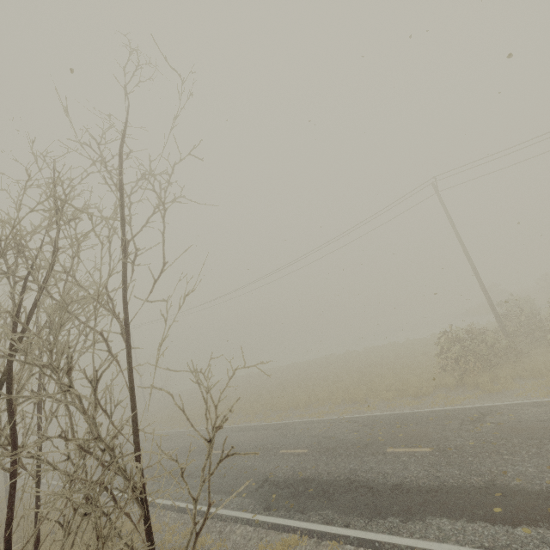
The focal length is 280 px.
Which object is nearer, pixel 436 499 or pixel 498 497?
pixel 498 497

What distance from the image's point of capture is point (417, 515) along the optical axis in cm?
684

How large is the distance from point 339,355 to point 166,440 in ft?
70.4

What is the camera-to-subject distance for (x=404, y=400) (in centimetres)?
1453

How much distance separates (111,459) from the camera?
12.7 ft

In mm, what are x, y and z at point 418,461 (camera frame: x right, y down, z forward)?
(4557, 5953, 8758)

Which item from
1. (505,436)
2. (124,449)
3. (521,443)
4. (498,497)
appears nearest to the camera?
(498,497)

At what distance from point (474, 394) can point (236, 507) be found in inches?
451

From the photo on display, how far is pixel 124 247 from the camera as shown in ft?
16.3

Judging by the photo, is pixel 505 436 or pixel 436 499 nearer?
pixel 436 499

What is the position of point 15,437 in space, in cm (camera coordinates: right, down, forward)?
(-332, 208, 351)

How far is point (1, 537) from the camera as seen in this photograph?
1337cm

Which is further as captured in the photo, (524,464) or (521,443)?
(521,443)

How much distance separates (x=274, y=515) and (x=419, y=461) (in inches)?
192

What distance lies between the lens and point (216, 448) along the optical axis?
15.7 meters

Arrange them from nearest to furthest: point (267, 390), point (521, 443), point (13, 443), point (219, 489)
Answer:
1. point (13, 443)
2. point (521, 443)
3. point (219, 489)
4. point (267, 390)

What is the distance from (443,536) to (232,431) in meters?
14.1

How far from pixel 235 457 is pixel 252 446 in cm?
107

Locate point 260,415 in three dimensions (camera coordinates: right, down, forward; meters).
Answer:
(-1.05, 10.38, 20.31)

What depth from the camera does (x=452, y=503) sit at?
6.83 meters

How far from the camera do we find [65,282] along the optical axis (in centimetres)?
489
